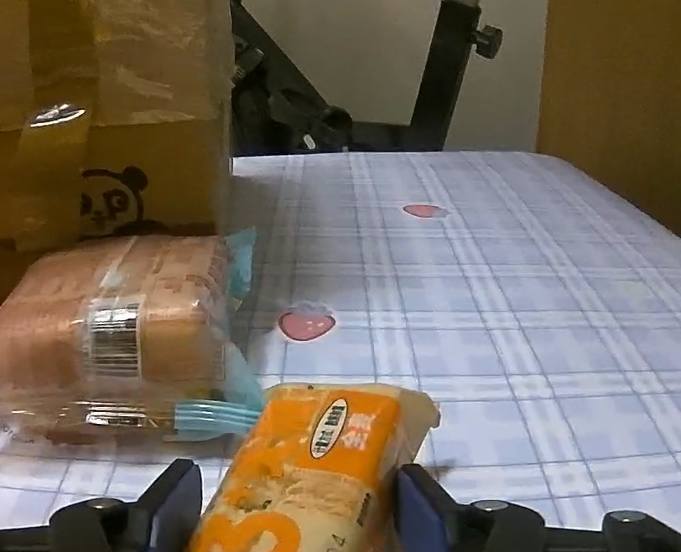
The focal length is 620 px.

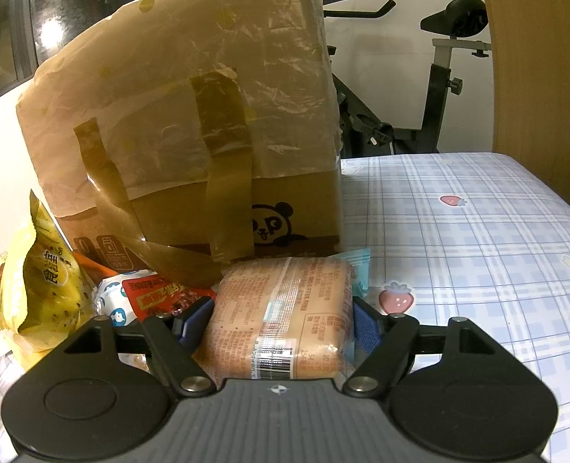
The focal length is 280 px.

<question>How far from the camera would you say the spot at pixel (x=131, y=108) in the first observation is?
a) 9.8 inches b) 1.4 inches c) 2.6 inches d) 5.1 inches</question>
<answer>a</answer>
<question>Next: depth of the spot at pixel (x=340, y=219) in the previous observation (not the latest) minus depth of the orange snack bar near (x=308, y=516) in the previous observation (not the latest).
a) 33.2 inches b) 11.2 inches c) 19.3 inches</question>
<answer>b</answer>
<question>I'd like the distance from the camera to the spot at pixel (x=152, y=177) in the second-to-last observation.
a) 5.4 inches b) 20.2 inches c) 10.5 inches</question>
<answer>c</answer>
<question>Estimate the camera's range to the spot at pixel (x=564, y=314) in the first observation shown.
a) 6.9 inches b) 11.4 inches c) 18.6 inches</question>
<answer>b</answer>
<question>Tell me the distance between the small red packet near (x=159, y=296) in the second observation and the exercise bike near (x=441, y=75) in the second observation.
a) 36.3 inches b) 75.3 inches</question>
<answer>a</answer>
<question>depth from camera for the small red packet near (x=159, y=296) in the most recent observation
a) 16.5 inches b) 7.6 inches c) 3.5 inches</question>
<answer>b</answer>
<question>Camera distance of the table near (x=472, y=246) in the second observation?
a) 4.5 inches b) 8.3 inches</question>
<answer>b</answer>
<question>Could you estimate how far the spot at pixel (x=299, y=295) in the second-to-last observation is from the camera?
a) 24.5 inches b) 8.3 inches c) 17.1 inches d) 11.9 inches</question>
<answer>d</answer>
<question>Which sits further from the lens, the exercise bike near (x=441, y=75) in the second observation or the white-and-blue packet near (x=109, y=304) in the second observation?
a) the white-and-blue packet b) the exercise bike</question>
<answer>b</answer>
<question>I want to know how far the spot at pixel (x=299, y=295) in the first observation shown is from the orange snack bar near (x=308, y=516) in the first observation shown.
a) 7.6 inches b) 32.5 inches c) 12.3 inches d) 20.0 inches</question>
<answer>a</answer>
